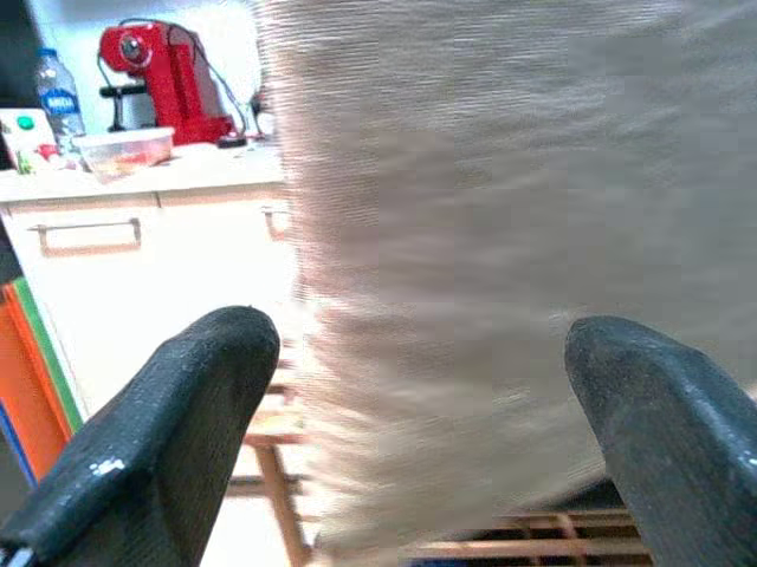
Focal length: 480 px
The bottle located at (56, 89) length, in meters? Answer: ~0.200 m.
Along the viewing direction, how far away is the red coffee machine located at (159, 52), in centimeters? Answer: ~95.2 cm.
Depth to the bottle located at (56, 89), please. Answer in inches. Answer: ~34.5 in.
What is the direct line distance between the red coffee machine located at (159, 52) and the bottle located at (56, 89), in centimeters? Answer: ~20.0 cm.
